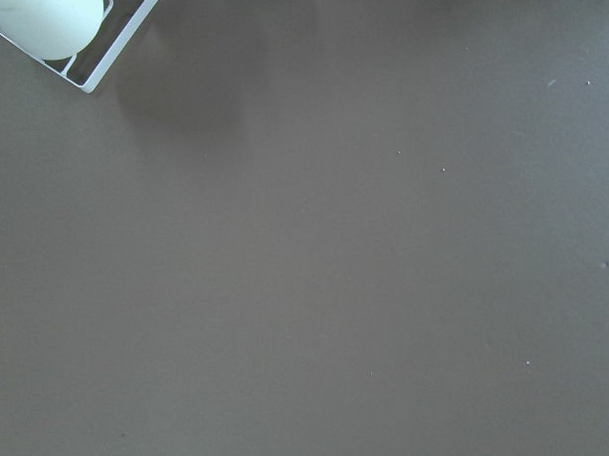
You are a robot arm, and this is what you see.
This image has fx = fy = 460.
<question>Depth to the spot at pixel (462,171), please. (in inches) Return JSON.</question>
<answer>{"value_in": 16}</answer>
<question>What's the range from the camera to the spot at pixel (413,77), in inches? Return JSON.</question>
<answer>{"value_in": 16}</answer>
<question>camera to the spot at pixel (259,434) distance pls
(in inches) Return JSON.</question>
<answer>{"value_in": 15}</answer>
<question>What's the camera depth reading for the spot at pixel (432,212), in inches? Return JSON.</question>
<answer>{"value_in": 16}</answer>
<question>The spot at pixel (170,163) is how far from the camera, in inches? Return JSON.</question>
<answer>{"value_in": 17}</answer>
<question>The spot at pixel (588,79) is less than 7 inches from camera, true? Return JSON.</question>
<answer>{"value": false}</answer>
<question>What's the z-distance of the spot at pixel (574,207) from the camera, in inches? Return JSON.</question>
<answer>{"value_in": 16}</answer>
<question>Distance from the spot at pixel (170,163) to the spot at pixel (259,434), in inches? Return JSON.</question>
<answer>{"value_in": 10}</answer>
